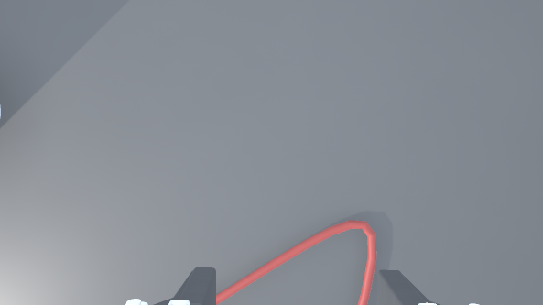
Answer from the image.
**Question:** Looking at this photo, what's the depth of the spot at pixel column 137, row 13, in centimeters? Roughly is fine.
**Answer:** 25 cm

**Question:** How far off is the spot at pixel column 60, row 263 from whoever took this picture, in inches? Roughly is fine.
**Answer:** 10 in

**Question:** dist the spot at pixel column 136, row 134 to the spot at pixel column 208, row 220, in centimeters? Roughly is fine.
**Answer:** 7 cm

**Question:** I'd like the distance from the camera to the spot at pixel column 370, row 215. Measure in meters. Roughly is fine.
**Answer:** 0.26 m

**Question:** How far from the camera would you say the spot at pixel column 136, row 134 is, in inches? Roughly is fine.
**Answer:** 10 in

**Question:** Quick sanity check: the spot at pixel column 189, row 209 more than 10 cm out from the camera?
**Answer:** yes

